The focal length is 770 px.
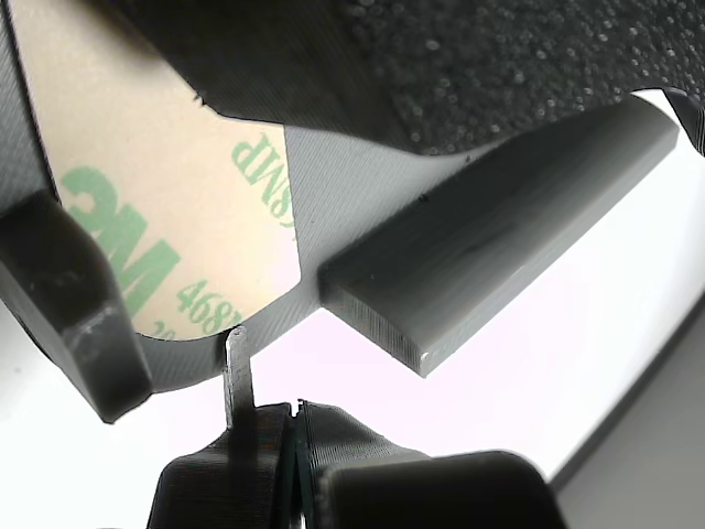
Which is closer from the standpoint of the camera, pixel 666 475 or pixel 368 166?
pixel 368 166

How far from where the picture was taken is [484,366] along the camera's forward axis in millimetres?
335

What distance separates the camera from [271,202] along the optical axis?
0.10m

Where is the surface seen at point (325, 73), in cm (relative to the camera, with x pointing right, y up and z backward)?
(-0.3, 1.5, -5.4)

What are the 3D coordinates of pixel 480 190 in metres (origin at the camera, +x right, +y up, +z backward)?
(0.020, 0.016, -0.130)

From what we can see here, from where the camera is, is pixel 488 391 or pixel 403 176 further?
pixel 488 391

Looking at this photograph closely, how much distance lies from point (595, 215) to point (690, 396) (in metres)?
0.64

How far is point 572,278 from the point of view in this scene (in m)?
0.37

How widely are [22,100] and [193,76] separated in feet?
0.06

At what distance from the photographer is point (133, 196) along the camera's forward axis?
0.08 meters

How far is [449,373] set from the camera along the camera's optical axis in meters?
0.31

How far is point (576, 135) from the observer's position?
0.465 feet

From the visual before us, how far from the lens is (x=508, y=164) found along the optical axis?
0.14 metres

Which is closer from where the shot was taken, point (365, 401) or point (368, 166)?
point (368, 166)

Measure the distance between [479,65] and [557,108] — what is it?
0.035ft

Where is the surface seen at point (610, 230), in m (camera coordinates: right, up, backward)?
(0.128, 0.026, -0.378)

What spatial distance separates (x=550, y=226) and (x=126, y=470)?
0.423ft

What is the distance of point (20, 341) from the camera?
0.465ft

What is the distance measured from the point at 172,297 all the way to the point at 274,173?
0.02m

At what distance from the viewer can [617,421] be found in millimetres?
685

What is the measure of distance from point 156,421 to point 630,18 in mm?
166

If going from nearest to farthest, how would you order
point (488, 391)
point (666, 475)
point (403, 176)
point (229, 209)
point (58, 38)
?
point (58, 38)
point (229, 209)
point (403, 176)
point (488, 391)
point (666, 475)

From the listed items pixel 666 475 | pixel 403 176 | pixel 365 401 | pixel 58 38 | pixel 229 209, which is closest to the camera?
pixel 58 38
